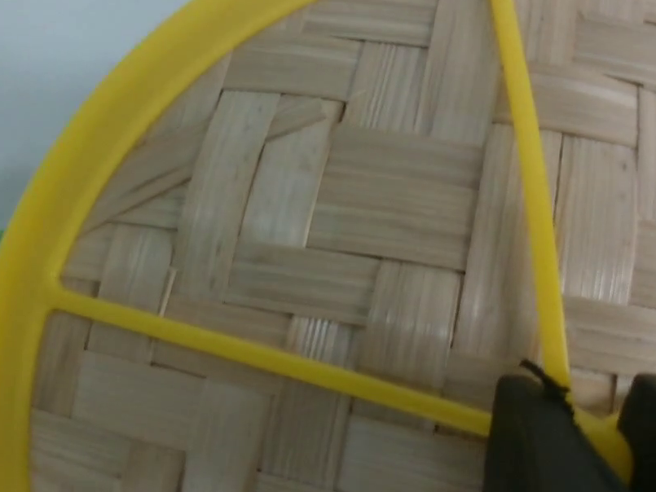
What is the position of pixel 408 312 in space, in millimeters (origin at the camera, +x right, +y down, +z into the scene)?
(15, 12, 138)

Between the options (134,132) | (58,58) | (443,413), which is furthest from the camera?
(58,58)

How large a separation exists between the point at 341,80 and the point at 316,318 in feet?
0.17

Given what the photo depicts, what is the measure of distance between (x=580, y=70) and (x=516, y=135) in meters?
0.02

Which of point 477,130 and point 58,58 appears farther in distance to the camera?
point 58,58

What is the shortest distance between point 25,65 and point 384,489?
0.774ft

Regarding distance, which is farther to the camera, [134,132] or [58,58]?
[58,58]

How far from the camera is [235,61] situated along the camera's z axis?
158 millimetres

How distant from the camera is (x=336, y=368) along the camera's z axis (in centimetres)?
13.7

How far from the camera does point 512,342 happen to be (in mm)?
136

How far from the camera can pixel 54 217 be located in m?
0.15

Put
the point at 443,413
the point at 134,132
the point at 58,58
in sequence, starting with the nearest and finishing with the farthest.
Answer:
the point at 443,413 < the point at 134,132 < the point at 58,58

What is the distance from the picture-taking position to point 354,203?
0.14 metres

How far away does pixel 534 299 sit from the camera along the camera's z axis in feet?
0.45

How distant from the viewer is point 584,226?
5.57 inches

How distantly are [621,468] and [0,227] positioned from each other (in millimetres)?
248

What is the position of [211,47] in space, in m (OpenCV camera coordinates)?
(-0.025, -0.043, 0.159)

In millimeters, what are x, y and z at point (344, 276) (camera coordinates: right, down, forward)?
(3, 6, 140)

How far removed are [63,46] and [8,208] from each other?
0.226 ft

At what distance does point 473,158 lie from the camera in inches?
5.69

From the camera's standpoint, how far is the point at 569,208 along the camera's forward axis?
0.14 meters

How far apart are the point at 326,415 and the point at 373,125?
0.06 meters
